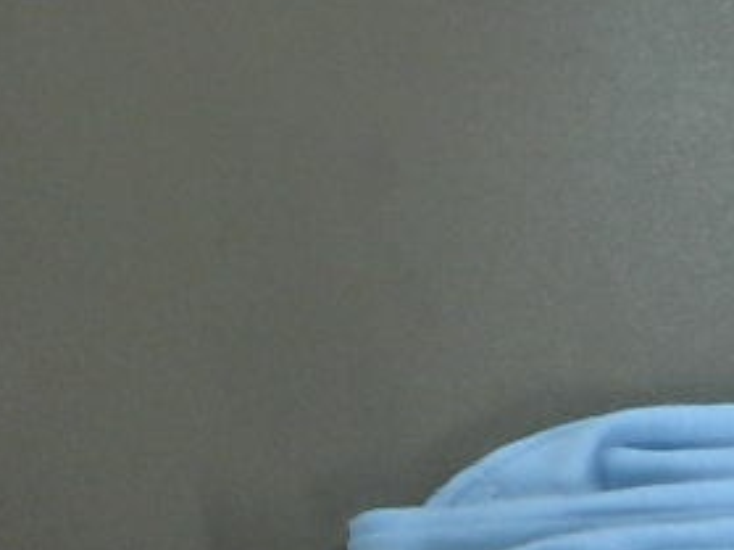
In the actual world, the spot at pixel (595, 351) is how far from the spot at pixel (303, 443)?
1.9 in
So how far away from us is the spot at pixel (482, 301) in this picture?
7.9 in
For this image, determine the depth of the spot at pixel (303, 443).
7.5 in
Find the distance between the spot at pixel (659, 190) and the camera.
8.3 in
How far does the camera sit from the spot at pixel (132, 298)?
7.8 in
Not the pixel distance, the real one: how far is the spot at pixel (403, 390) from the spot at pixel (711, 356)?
2.0 in
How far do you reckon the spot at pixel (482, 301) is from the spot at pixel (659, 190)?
1.5 in
